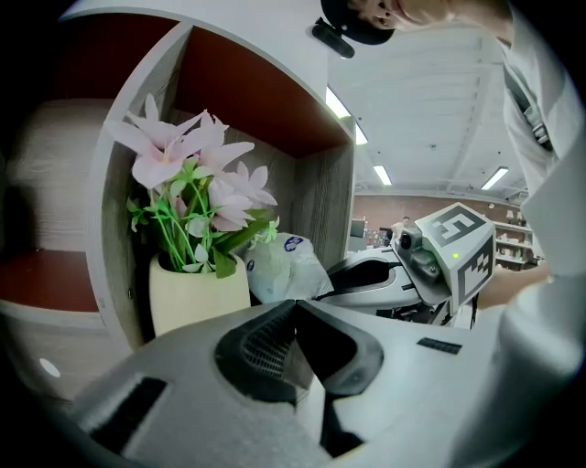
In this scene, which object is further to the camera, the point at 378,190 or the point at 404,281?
the point at 378,190

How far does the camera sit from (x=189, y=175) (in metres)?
0.063

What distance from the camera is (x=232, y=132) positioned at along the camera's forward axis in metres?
0.179

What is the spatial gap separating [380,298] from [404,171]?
13.351 feet

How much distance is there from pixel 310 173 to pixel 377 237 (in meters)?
2.239

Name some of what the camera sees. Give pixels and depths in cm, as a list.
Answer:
- cream cylindrical vase (198, 293): 8.5 cm

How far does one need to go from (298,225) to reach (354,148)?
0.169 metres

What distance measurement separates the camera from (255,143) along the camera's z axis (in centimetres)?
21.0

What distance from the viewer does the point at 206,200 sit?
9.4 centimetres

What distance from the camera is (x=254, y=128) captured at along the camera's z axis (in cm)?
18.1

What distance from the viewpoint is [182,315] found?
0.255ft

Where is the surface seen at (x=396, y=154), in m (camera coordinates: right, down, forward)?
(2.109, -1.627, 2.219)

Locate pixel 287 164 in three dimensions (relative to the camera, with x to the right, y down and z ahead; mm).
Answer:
(-14, -140, 263)

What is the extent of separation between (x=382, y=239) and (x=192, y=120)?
2.477 metres

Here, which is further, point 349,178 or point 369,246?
point 369,246

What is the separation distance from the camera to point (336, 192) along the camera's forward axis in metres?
0.214

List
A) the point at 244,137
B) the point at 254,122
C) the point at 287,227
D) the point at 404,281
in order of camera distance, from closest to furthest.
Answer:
the point at 404,281, the point at 254,122, the point at 244,137, the point at 287,227

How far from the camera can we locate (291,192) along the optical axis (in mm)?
281
